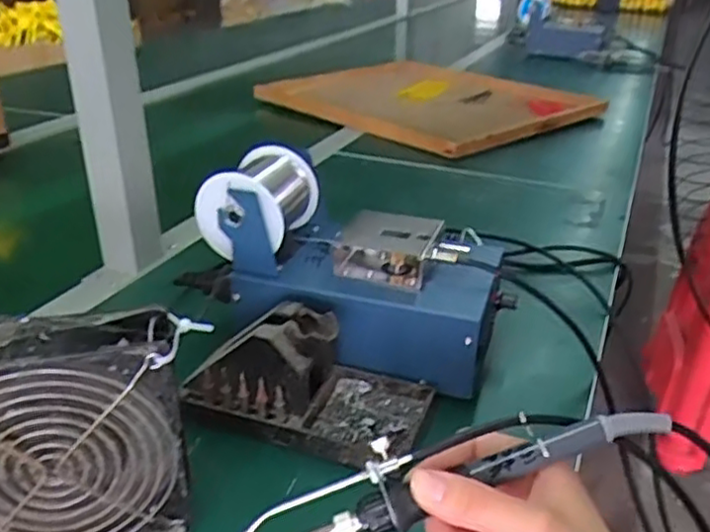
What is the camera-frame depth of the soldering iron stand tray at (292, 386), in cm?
43.9
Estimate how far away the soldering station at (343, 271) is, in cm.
49.5
